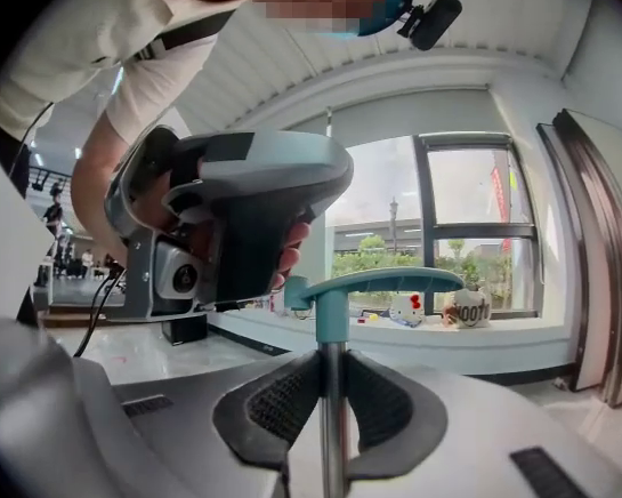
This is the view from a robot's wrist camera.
**Question:** Can you tell me which is farther away, pixel (354, 189) or pixel (369, 348)?
**Answer:** Pixel (354, 189).

**Question:** Depth estimate for pixel (405, 179), please. Answer in meters.
**Answer:** 1.38m.

**Question:** Is pixel (370, 139) less than 3m away from where the picture was taken? Yes or no?
**Answer:** Yes.

**Question:** Which is closer: pixel (427, 305), pixel (405, 144)?
**Answer:** Pixel (427, 305).

**Question:** What's the depth of pixel (476, 263) in this frame, in meters?
**Answer:** 1.00m.

